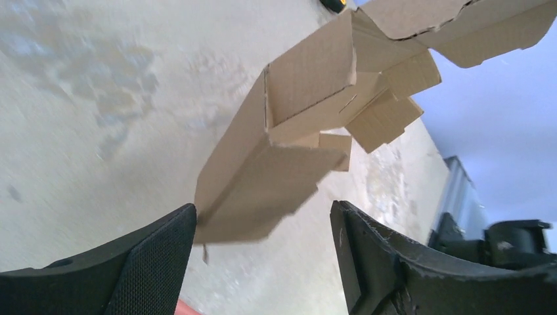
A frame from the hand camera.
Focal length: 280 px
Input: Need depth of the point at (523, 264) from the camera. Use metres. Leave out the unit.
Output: 0.374
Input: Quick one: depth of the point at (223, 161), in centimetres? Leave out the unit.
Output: 14.1
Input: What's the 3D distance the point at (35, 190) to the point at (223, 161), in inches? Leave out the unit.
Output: 5.6
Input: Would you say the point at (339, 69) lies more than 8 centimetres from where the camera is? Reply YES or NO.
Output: YES
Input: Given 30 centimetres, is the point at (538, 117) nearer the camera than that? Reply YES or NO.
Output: NO
